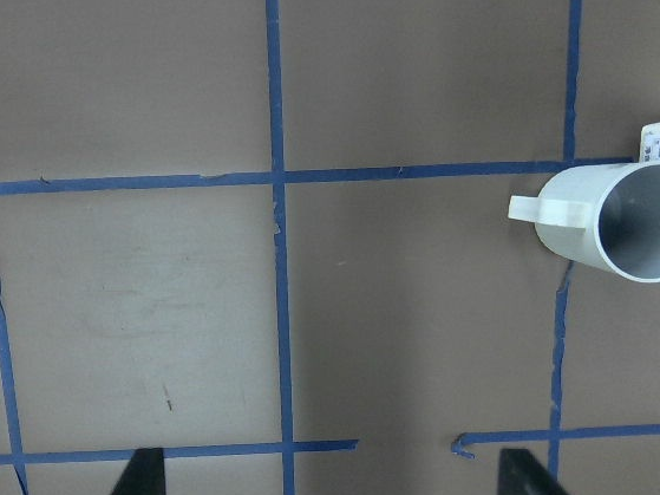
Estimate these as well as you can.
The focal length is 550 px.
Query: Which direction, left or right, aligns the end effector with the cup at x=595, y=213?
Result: For the cup at x=595, y=213, it's right.
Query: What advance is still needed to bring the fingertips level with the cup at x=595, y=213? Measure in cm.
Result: Approx. 20.9 cm.
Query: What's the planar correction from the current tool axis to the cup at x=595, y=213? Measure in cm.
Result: You'd move 19.3 cm right and 7.1 cm up.
